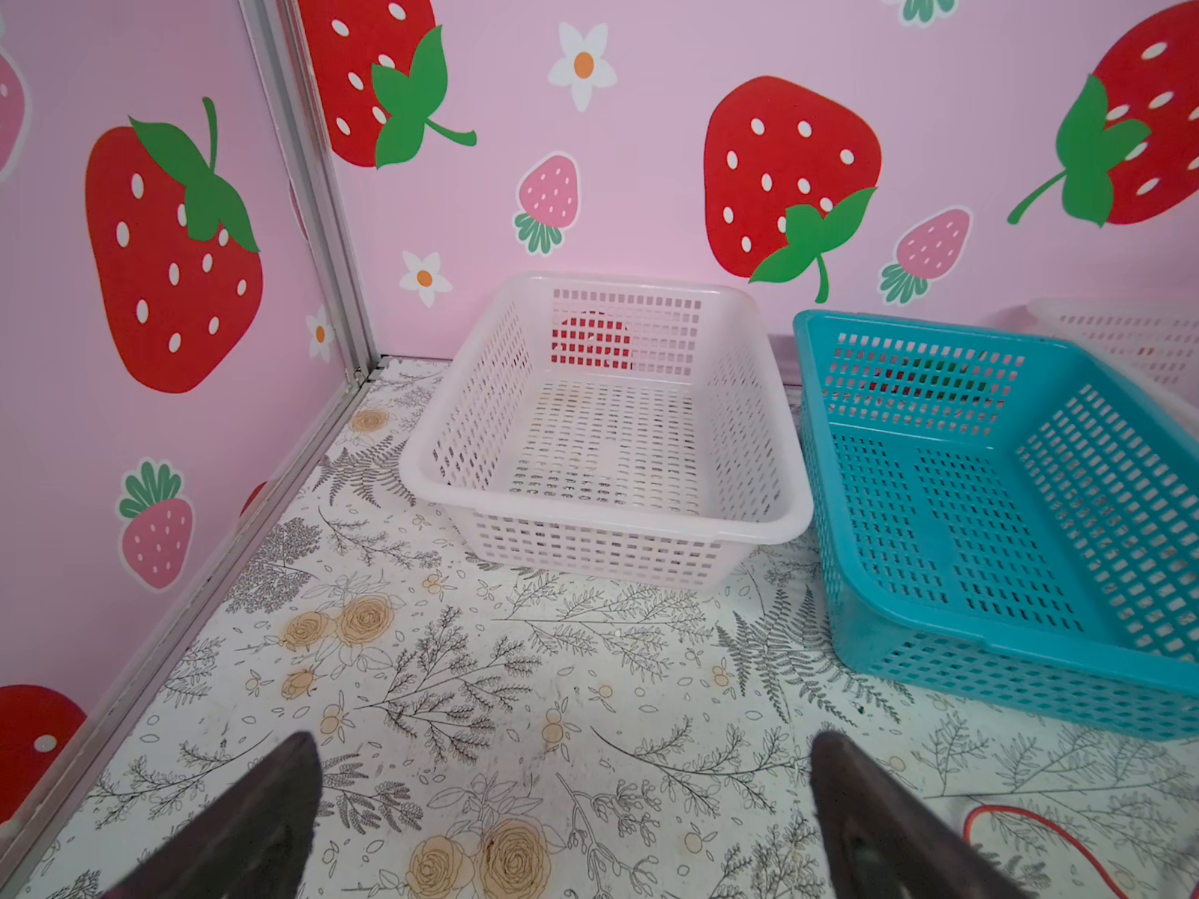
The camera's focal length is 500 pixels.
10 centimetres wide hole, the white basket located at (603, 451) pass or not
No.
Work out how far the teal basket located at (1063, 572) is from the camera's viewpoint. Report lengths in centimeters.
40.1
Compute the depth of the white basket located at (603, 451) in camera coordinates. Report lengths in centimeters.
49.3
